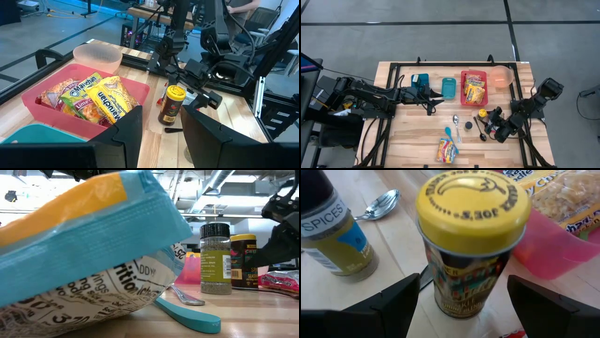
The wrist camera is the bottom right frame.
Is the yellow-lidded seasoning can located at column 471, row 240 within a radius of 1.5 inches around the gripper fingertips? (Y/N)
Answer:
N
